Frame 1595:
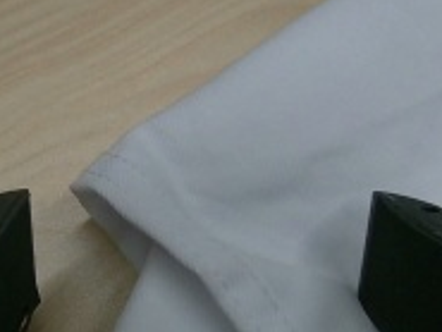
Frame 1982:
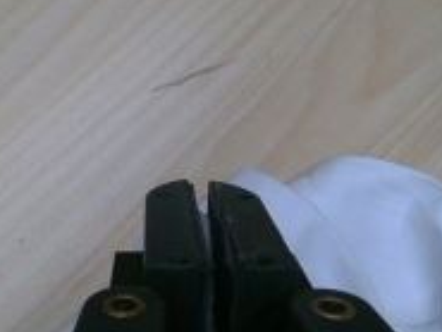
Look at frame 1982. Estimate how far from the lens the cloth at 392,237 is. About 15.3 cm.
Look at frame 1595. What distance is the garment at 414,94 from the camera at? The garment at 414,94 sits about 13.5 cm away.
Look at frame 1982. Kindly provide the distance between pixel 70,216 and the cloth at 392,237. Straight line: 10.1 cm.
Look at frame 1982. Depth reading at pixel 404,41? About 22.2 cm from the camera.
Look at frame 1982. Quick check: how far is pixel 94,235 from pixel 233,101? I'd say 7.3 cm.
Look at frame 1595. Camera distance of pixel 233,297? Roughly 9.3 cm.
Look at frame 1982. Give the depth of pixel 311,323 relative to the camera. Roughly 6.9 cm from the viewpoint.
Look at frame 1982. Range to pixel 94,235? That's 16.9 cm.
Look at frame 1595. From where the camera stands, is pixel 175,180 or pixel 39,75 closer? Pixel 175,180 is the nearer one.
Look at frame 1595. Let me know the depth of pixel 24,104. 12.9 cm.
